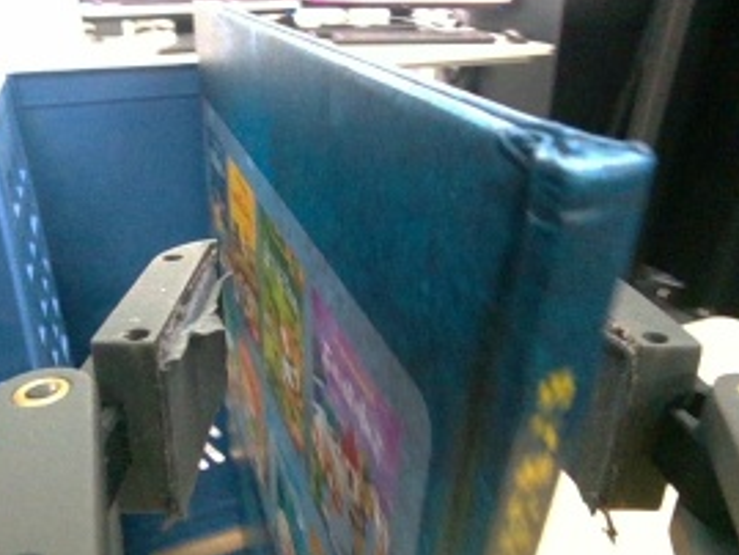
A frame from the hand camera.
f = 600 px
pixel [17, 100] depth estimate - 0.2 meters
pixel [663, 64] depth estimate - 1.4 meters
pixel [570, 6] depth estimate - 1.5 meters
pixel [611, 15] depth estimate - 1.5 meters
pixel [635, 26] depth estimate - 1.5 meters
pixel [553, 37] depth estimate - 1.6 meters
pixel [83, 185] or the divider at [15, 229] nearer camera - the divider at [15, 229]
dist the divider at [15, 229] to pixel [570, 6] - 1.6 meters
